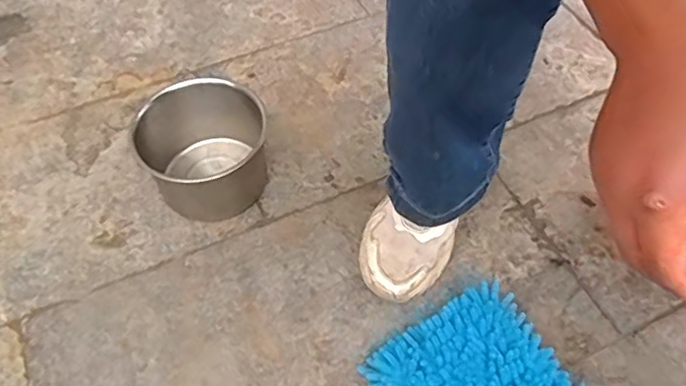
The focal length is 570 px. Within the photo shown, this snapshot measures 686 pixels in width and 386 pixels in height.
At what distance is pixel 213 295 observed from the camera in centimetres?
65.7

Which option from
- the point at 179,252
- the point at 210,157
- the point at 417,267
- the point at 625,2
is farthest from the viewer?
the point at 210,157

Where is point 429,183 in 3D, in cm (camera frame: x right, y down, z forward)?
(8.4, -0.9, 55.7)

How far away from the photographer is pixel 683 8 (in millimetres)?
248

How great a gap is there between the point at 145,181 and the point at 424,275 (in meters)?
0.39

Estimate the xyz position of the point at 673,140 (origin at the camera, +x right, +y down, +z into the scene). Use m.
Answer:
(0.142, -0.022, 0.247)

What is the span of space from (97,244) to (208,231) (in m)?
0.14

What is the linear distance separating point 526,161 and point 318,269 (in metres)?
0.31

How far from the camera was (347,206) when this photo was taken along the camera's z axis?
72.1 cm

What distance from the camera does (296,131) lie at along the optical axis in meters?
0.79

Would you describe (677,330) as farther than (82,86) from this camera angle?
No

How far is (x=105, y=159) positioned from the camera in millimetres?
772

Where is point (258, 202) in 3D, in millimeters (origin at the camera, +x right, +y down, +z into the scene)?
(-107, 12, 725)

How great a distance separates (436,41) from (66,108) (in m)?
0.63

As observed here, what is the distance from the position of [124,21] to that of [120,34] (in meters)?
0.03

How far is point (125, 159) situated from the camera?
2.521 ft

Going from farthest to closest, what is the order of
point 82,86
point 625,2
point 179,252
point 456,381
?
point 82,86, point 179,252, point 456,381, point 625,2

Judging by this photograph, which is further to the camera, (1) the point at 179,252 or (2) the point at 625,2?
(1) the point at 179,252

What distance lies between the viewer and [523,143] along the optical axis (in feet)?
2.54

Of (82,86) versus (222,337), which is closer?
(222,337)

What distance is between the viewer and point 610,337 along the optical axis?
0.63 m

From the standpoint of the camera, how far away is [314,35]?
35.69 inches

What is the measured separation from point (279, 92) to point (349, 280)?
314 mm
